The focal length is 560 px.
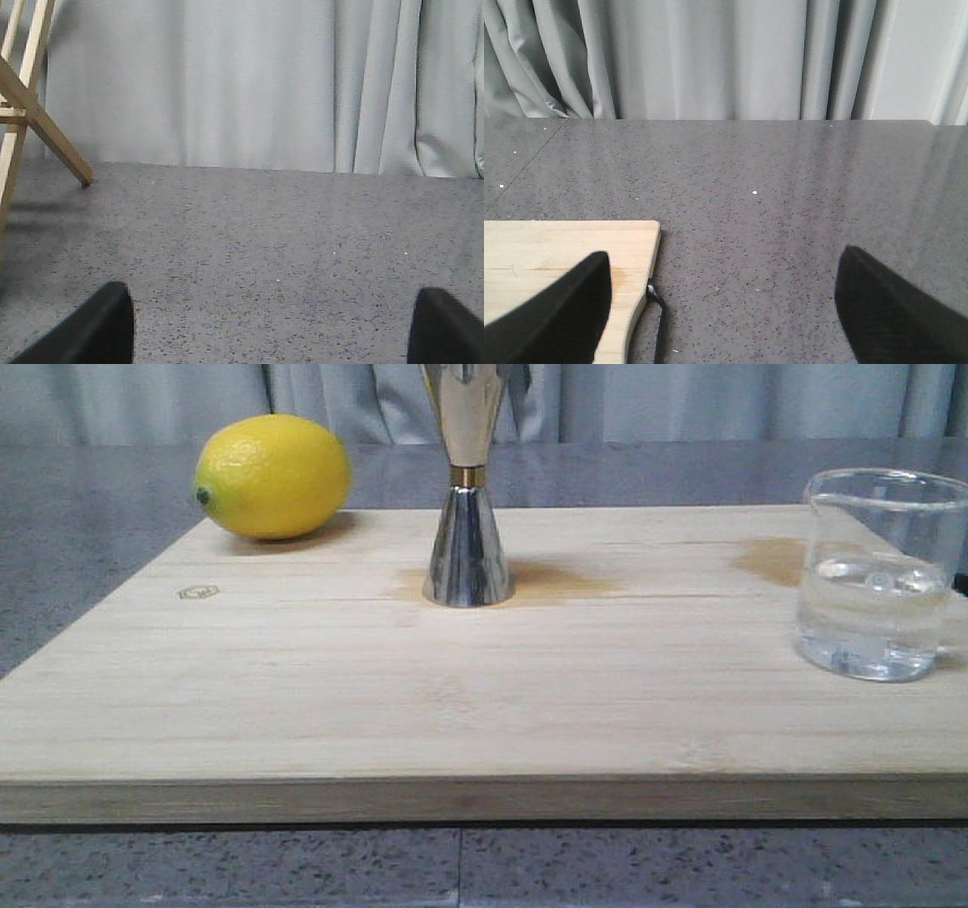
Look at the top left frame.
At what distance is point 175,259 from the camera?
1.755 feet

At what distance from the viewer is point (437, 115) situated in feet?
2.258

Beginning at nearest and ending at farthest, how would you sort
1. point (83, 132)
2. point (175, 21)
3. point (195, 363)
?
1. point (195, 363)
2. point (175, 21)
3. point (83, 132)

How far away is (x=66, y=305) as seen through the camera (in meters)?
0.470

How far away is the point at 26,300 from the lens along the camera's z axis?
1.559 ft

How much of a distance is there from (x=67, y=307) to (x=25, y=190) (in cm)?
24.0

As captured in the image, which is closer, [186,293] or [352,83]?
[186,293]

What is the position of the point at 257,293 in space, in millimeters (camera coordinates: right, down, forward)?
(14, 96, 486)

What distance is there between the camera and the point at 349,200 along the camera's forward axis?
65.5 cm

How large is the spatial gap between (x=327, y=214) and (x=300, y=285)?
141 millimetres

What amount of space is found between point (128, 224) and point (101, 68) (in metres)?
0.209

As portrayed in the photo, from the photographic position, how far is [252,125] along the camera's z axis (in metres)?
0.716

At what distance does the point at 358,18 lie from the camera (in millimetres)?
658

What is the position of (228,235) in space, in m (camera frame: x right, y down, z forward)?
(-0.014, 0.054, 0.576)

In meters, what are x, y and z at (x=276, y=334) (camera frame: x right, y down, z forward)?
(0.028, 0.119, 0.438)

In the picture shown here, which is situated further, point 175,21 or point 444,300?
point 175,21

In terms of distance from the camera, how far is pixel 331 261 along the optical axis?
53.4 centimetres

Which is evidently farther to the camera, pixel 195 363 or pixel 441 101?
pixel 441 101

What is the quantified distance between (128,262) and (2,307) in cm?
10.8

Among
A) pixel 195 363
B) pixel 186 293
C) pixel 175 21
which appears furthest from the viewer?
pixel 175 21

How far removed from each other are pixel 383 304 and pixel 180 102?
1.224 feet

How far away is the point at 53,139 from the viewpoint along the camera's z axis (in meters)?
0.544

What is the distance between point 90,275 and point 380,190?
0.358 meters
